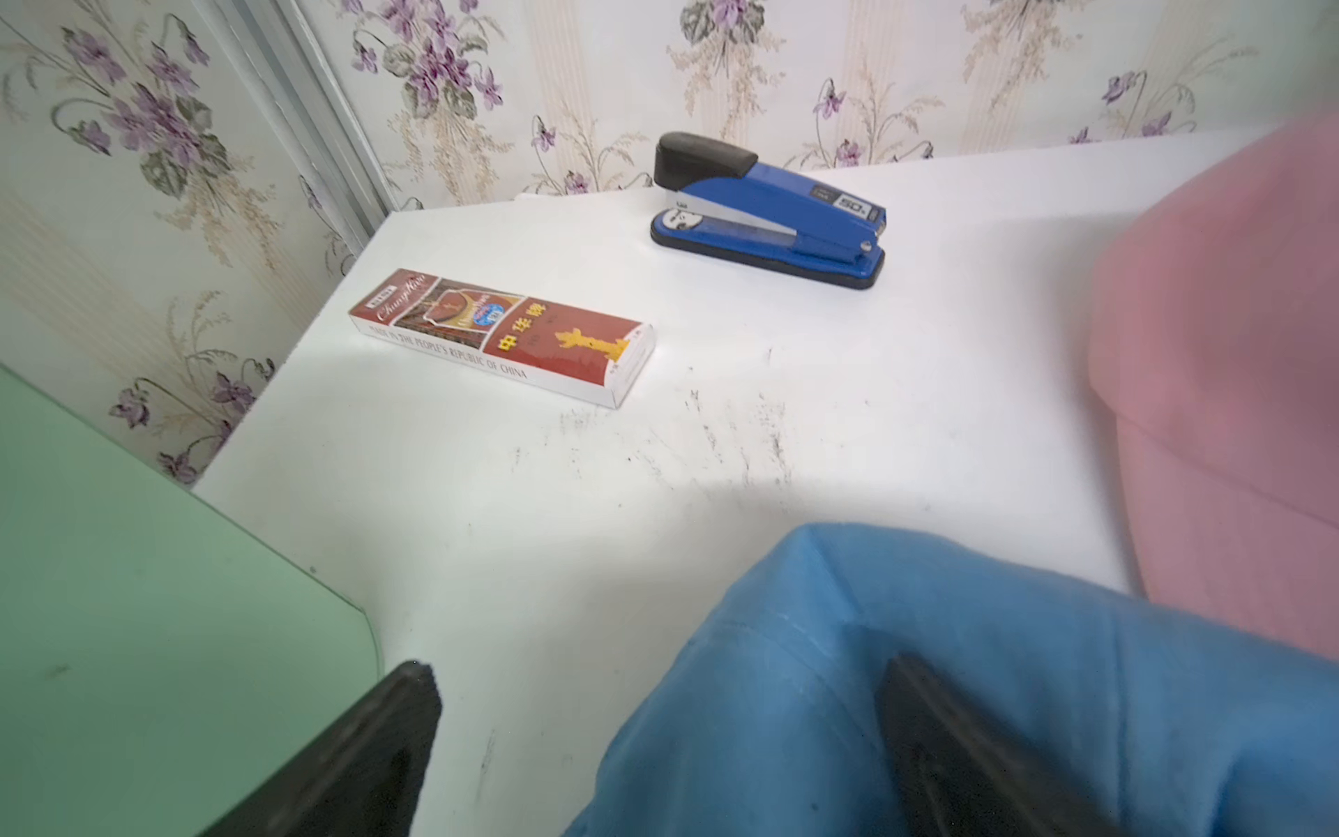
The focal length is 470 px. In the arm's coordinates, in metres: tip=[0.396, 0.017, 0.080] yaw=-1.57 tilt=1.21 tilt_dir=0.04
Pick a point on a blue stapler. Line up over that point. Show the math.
Blue stapler: at (750, 213)
Going straight down, the gripper lands at: (687, 749)
Gap right in the picture ≈ 0.052 m
Gap up in the picture ≈ 0.254 m
Picture right, in the arm's axes = (cos(yaw), sin(yaw)) = (cos(-1.57), sin(-1.57)) = (0.001, -1.000)
Picture up, in the arm's axes = (-sin(yaw), cos(yaw)) = (1.000, 0.001)
Move = gap right * picture right + gap up * picture up = 0.052 * (0.001, -1.000) + 0.254 * (1.000, 0.001) = (0.254, -0.052) m
New position = tip + move = (0.396, 0.017) + (0.254, -0.052) = (0.650, -0.035) m
Length of the move = sqrt(0.254^2 + (-0.052)^2) = 0.259 m
Lined up before moving (within 0.02 m)? 0.259 >= 0.02, so no
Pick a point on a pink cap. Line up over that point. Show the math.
Pink cap: at (1215, 312)
Going straight down, the gripper lands at: (687, 749)
Gap right in the picture ≈ 0.194 m
Gap up in the picture ≈ 0.108 m
Picture right, in the arm's axes = (cos(yaw), sin(yaw)) = (cos(-1.57), sin(-1.57)) = (0.001, -1.000)
Picture up, in the arm's axes = (-sin(yaw), cos(yaw)) = (1.000, 0.001)
Move = gap right * picture right + gap up * picture up = 0.194 * (0.001, -1.000) + 0.108 * (1.000, 0.001) = (0.108, -0.194) m
New position = tip + move = (0.396, 0.017) + (0.108, -0.194) = (0.504, -0.177) m
Length of the move = sqrt(0.108^2 + (-0.194)^2) = 0.222 m
Lined up before moving (within 0.02 m)? 0.222 >= 0.02, so no
